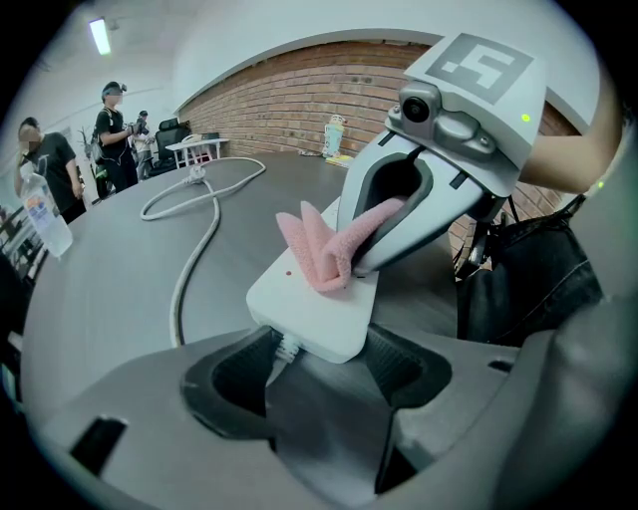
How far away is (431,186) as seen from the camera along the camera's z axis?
98 mm

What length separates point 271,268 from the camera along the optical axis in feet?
0.370

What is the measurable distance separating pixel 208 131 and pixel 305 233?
8.905 feet

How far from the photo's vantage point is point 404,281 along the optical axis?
165 mm

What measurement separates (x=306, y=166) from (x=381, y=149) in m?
0.453

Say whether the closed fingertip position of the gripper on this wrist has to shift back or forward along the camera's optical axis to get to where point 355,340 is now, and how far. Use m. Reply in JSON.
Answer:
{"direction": "back", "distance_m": 0.026}

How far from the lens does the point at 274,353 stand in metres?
0.087

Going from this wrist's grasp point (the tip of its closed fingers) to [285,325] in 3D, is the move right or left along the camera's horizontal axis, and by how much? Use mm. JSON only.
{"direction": "left", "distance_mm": 29}

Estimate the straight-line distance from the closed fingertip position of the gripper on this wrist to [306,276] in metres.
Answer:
0.040

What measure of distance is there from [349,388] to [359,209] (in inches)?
5.37

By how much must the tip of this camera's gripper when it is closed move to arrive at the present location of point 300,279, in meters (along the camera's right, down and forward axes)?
(-0.023, -0.033, 0.005)

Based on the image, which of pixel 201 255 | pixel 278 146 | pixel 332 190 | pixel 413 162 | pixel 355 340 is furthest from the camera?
pixel 278 146

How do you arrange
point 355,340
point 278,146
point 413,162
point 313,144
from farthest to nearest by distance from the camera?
point 278,146
point 313,144
point 413,162
point 355,340

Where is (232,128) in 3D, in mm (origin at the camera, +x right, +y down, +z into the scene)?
(-942, -1339, 1211)

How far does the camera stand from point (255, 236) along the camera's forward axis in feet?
0.597

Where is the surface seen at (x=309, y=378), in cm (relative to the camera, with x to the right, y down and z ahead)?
(-0.7, 8.5, 8.5)

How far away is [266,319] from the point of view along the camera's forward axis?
88 millimetres

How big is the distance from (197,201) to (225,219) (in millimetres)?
89

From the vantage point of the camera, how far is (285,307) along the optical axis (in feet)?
0.301

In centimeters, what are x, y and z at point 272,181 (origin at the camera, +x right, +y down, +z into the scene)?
(-11.5, -17.3, 33.7)

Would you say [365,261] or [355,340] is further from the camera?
[365,261]

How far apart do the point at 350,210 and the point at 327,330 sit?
0.310 feet

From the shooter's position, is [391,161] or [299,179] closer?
[391,161]

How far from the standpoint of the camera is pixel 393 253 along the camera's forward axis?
0.353ft

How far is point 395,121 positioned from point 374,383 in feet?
0.722

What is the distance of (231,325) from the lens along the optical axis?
102mm

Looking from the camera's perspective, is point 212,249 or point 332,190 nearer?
point 212,249
